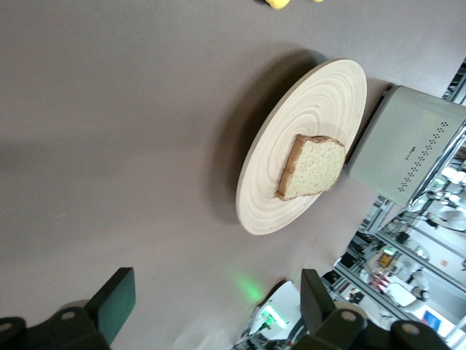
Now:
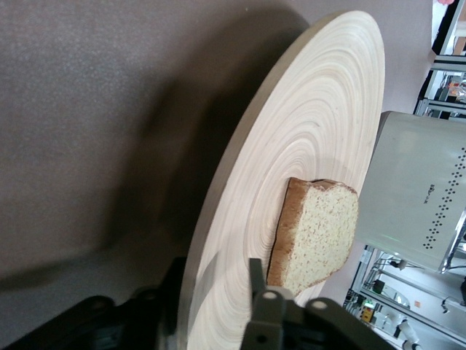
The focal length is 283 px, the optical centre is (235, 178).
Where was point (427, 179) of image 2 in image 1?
[411, 142]
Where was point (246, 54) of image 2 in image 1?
[278, 78]
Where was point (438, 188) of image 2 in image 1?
[417, 150]
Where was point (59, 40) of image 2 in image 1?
[216, 92]
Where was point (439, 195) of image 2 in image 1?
[417, 154]
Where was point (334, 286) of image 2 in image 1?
[341, 216]
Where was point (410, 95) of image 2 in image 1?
[446, 62]
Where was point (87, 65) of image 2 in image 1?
[221, 97]
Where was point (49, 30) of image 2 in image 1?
[214, 90]
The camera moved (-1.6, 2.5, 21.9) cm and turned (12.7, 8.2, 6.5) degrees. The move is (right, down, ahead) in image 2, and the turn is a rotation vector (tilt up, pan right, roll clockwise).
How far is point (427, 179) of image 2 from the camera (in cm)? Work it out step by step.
Match in image 1: (411, 142)
Lens distortion: small
With the camera's turn undone = (411, 142) rotated by (-12.7, -8.2, -6.5) degrees = (356, 189)
Shift in x = 356 − 427 = -71 px
Pixels from centre = 356 − 235 = 121 px
Depth = (focal length × move right − pixels from centre × move ahead) ÷ shift = (283 × (-1.6) − 121 × 21.9) ÷ (-71) = (-452.8 − 2649.9) ÷ (-71) = -3102.7 ÷ (-71) = 43.7 cm
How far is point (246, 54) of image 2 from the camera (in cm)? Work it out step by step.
Match in image 1: (278, 78)
Lens distortion: small
With the camera's turn undone = (278, 78) rotated by (-12.7, -8.2, -6.5) degrees = (229, 143)
Shift in y = 143 − 54 = 89 px
Pixels from centre = 143 − 178 = -35 px
Depth = (focal length × move down − pixels from centre × move ahead) ÷ shift = (283 × 2.5 − (-35) × 21.9) ÷ 89 = (707.5 − (-766.5)) ÷ 89 = 1474 ÷ 89 = 16.6 cm
